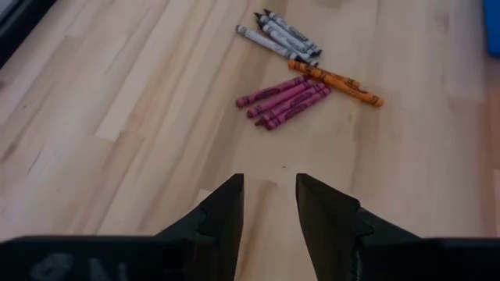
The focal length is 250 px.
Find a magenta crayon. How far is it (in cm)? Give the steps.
Position in the image: (269, 92)
Endpoints: (236, 104), (309, 77)
Size in the image = sqrt((309 - 236)^2 + (104 - 77)^2) = 78 px
Actual size ≈ 8.7 cm
Distance from the camera = focal length * actual size / size in the image = 250 * 8.7 / 78 = 27.9 cm
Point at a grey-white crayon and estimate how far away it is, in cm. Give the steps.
Position in the image: (248, 33)
Endpoints: (236, 27), (304, 62)
Size in the image = sqrt((304 - 236)^2 + (62 - 27)^2) = 76 px
Actual size ≈ 9.2 cm
Distance from the camera = focal length * actual size / size in the image = 250 * 9.2 / 76 = 30.3 cm
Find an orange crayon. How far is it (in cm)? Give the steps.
Position in the image: (337, 81)
Endpoints: (289, 60), (384, 101)
Size in the image = sqrt((384 - 289)^2 + (101 - 60)^2) = 103 px
Actual size ≈ 11.1 cm
Distance from the camera = focal length * actual size / size in the image = 250 * 11.1 / 103 = 26.9 cm
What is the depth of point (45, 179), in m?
0.232
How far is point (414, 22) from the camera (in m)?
0.323
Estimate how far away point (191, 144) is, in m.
0.250
